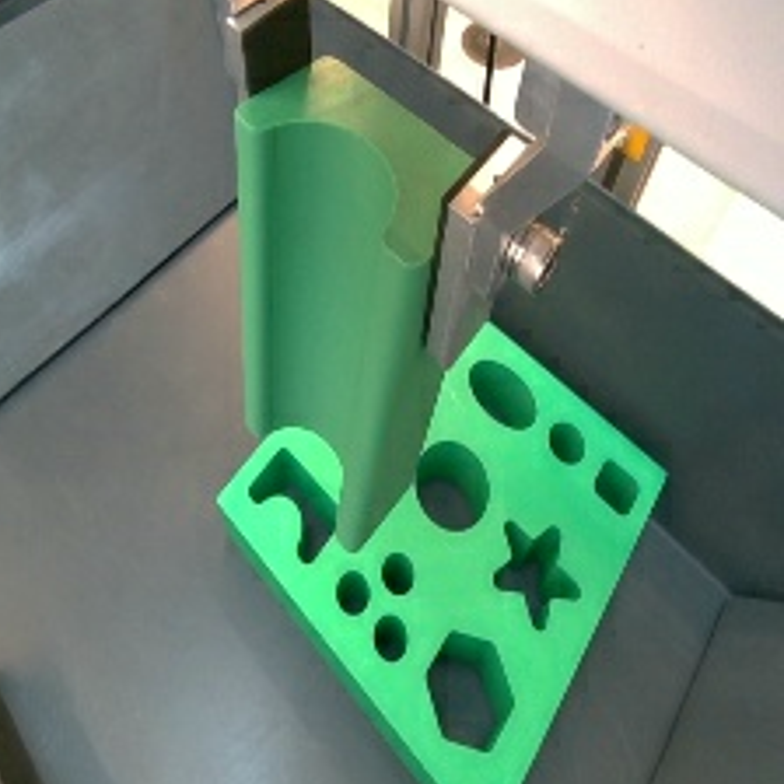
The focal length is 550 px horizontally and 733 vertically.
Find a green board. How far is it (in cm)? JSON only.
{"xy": [463, 624], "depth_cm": 34.8}
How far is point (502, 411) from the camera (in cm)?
46.0
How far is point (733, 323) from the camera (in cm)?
33.8
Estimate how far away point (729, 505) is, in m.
0.379
